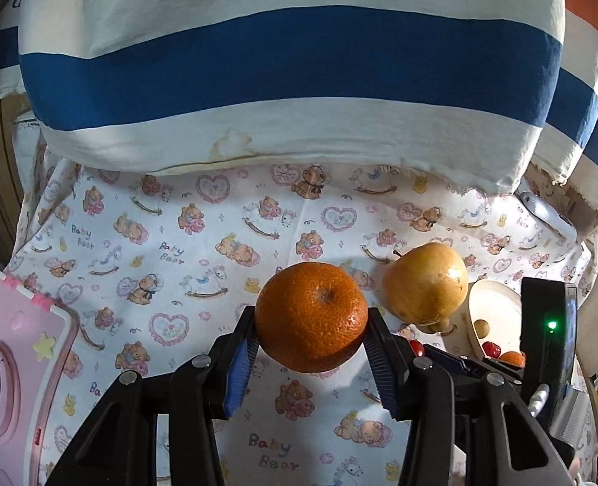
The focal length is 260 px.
point (514, 281) depth: 0.313 m
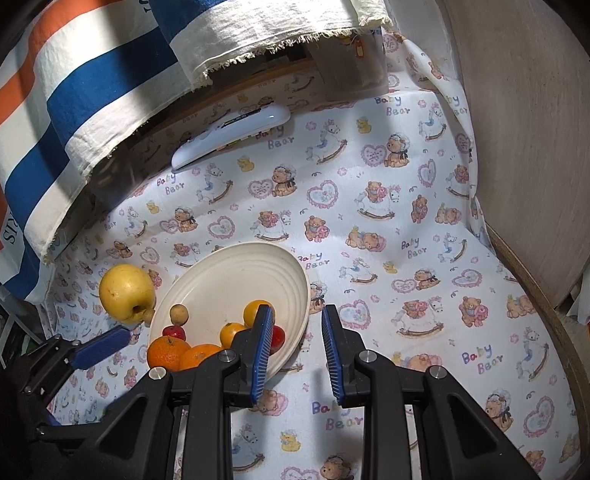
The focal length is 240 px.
point (283, 340) depth: 0.187 m
